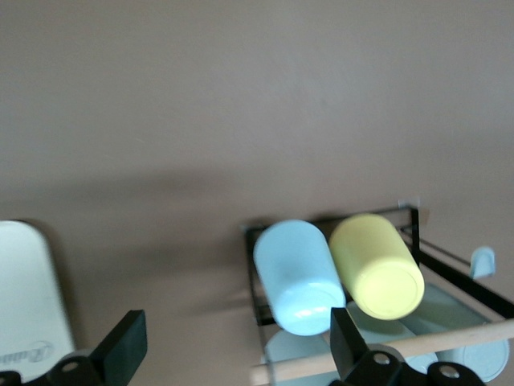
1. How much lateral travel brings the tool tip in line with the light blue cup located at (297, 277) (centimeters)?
right: 4.1 centimeters
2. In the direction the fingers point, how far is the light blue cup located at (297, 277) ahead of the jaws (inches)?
roughly 3.3 inches
